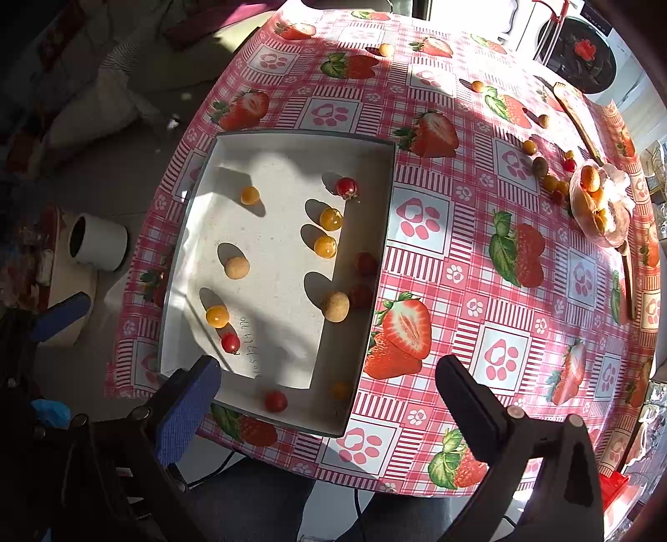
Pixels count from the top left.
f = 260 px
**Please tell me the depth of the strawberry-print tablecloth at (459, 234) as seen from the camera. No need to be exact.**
The z-distance from the camera to the strawberry-print tablecloth at (459, 234) is 24 cm.

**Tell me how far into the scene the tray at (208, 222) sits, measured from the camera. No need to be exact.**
The tray at (208, 222) sits 27 cm from the camera.

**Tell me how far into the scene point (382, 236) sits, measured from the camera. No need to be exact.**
The camera sees point (382, 236) at a depth of 23 cm.

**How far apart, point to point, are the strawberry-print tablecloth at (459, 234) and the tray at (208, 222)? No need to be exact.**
From the strawberry-print tablecloth at (459, 234) to the tray at (208, 222) it is 28 cm.

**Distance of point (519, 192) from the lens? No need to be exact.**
Along the camera's viewing axis, point (519, 192) is 24 cm out.

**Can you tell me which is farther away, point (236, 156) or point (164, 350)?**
Of the pair point (236, 156) and point (164, 350), the one farther out is point (236, 156).

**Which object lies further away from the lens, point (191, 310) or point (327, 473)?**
Of point (191, 310) and point (327, 473), the camera is farther from point (191, 310).

